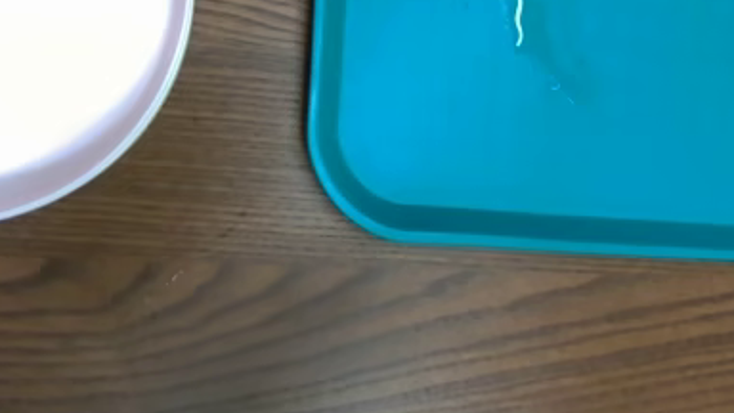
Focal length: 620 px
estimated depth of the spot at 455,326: 292 mm.
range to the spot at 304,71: 271 mm.
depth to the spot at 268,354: 279 mm.
